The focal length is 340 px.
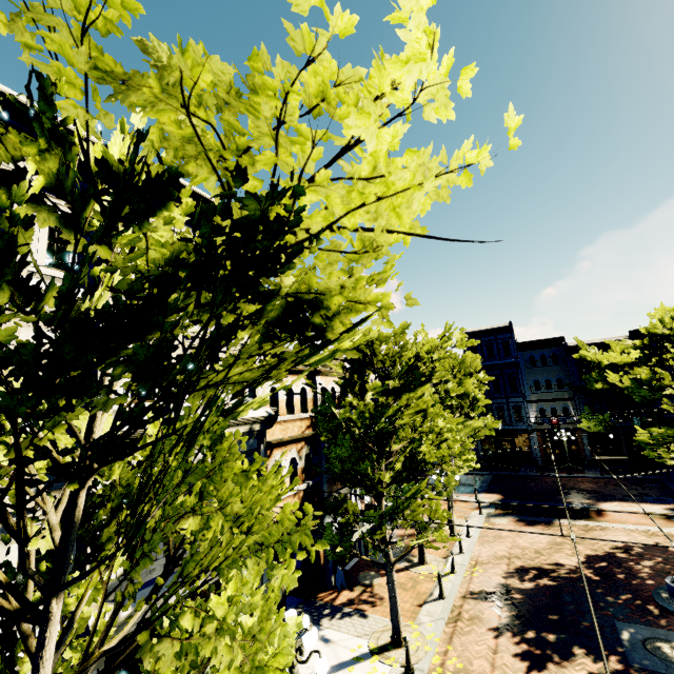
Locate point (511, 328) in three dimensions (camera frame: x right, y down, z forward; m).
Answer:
(18.46, -0.95, 35.69)

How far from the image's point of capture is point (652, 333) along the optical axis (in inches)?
711

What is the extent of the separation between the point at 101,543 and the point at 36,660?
130 cm

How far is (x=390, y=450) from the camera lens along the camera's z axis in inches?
454

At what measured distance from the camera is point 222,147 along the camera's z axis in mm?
2303

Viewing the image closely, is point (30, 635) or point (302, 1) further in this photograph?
point (30, 635)

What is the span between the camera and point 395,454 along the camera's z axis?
11836 millimetres

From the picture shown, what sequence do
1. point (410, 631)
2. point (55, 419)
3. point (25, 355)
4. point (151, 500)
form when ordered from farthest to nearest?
point (410, 631) → point (151, 500) → point (55, 419) → point (25, 355)

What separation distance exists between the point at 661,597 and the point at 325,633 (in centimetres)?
1165

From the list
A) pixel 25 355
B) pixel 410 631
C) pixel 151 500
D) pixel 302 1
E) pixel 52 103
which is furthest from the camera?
pixel 410 631

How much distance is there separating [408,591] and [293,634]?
10.2 metres

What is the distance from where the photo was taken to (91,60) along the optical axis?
193 cm

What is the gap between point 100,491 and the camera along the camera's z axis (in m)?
5.44

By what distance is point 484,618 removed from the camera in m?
11.5

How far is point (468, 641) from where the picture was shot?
10.5 metres

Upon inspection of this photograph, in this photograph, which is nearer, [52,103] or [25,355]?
[52,103]

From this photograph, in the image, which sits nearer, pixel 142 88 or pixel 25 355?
pixel 142 88

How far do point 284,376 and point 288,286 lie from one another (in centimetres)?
276

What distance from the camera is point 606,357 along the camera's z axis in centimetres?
2602

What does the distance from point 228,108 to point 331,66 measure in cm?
69

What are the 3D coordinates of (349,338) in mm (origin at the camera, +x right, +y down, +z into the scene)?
(101, 13, 2801)

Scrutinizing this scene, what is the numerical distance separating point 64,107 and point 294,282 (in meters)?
1.91

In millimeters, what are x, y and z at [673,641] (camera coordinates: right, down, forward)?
(9828, 8906, 9844)
